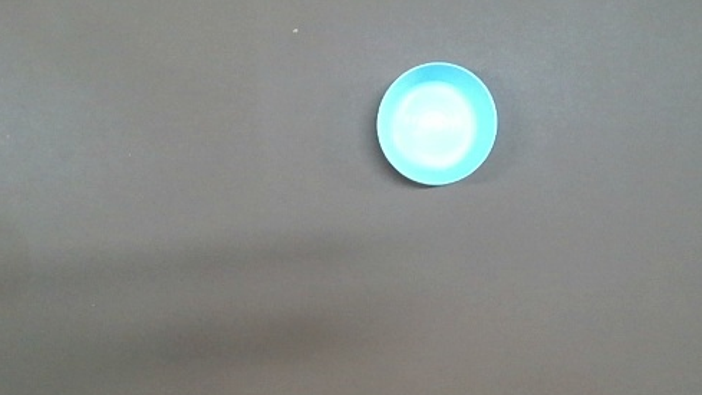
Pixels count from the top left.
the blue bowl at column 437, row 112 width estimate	12.2 cm
